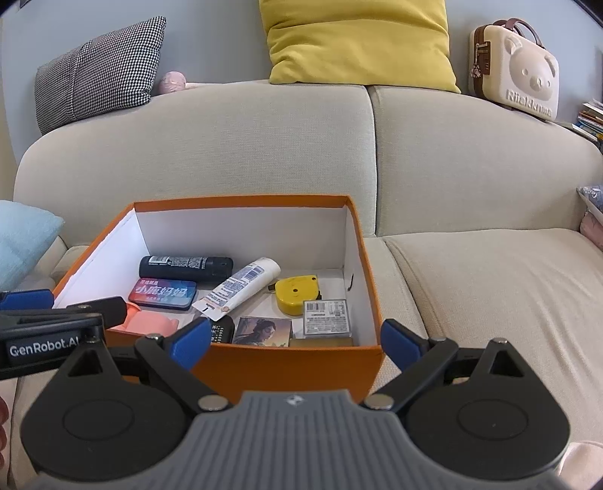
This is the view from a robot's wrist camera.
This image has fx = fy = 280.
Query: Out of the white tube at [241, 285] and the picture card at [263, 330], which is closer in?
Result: The closer one is the picture card.
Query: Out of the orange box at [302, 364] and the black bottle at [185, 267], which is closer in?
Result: The closer one is the orange box.
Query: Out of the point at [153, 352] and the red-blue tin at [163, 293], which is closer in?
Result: The closer one is the point at [153, 352].
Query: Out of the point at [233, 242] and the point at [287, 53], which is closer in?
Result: The closer one is the point at [233, 242].
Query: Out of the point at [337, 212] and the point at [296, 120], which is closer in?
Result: The closer one is the point at [337, 212].
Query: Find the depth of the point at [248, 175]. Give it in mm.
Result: Around 494 mm.
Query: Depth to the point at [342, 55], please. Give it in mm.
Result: It's about 444 mm away.
